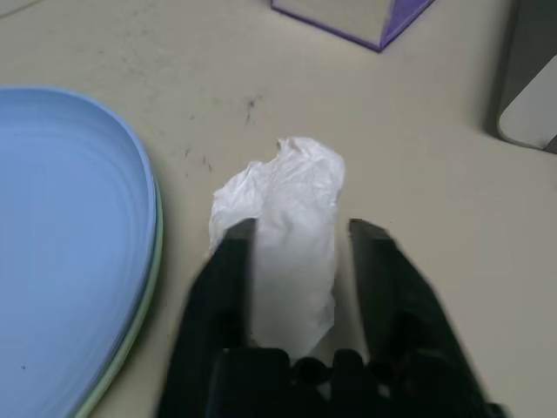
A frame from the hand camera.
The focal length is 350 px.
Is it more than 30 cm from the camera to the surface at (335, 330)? nope
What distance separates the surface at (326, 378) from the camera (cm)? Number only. 6.1
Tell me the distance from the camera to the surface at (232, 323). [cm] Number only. 7.6
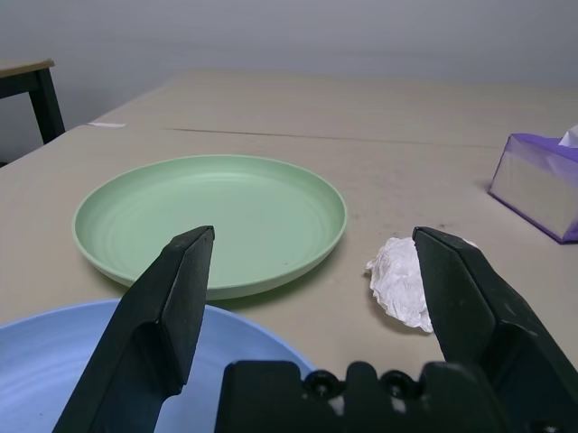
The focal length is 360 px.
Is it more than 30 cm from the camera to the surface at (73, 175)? yep
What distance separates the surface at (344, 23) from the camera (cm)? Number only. 110.7
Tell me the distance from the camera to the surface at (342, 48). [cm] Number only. 114.3
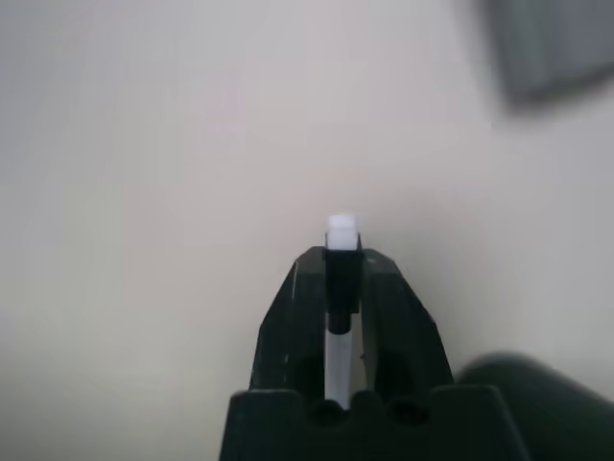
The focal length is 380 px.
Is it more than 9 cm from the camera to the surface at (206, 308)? yep
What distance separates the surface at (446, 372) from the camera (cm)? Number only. 7.7
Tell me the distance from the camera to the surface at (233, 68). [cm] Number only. 16.9
